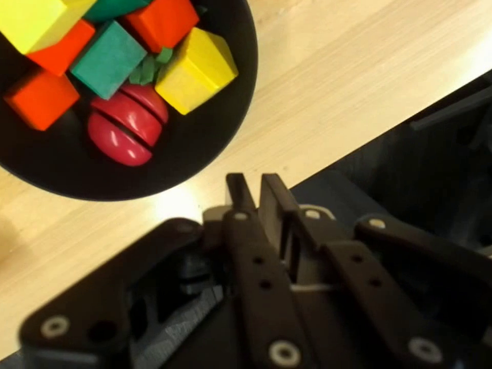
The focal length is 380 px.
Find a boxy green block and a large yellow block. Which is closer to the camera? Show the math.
Boxy green block: at (106, 61), depth ≈ 21.5 cm
Large yellow block: at (27, 22), depth ≈ 16.5 cm
Depths: 16.5 < 21.5
Answer: large yellow block
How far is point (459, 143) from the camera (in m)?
1.589
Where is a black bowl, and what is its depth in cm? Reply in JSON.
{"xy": [59, 168], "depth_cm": 23.7}
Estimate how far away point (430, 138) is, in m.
1.532
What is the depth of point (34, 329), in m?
0.077
